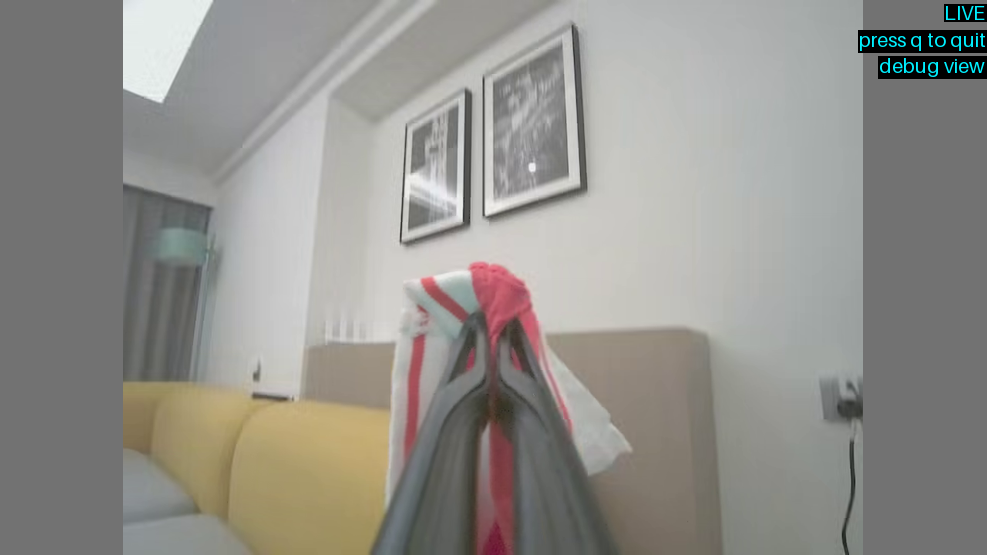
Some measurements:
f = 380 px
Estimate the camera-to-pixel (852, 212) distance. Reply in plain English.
Looking through the camera, pixel (852, 212) is about 0.62 m away.
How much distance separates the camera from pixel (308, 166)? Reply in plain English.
Seen from the camera, pixel (308, 166) lies at a depth of 1.55 m.
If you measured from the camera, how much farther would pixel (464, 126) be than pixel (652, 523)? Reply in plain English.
With pixel (652, 523) set to zero depth, pixel (464, 126) sits at 0.61 m.
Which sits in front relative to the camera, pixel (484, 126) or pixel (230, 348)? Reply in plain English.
Comparing pixel (484, 126) with pixel (230, 348), the nearer to the camera is pixel (484, 126).
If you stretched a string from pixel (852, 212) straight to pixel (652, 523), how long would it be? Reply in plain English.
A straight line from pixel (852, 212) to pixel (652, 523) would be 0.63 m long.
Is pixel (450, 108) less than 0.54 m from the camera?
No
